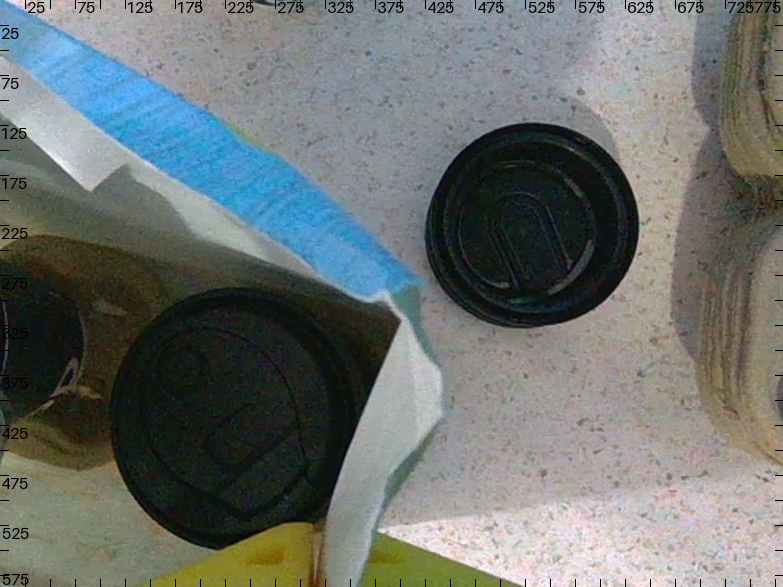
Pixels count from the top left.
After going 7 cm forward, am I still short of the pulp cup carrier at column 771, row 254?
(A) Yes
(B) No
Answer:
(A)
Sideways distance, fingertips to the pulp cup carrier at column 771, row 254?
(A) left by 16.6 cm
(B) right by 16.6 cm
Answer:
(B)
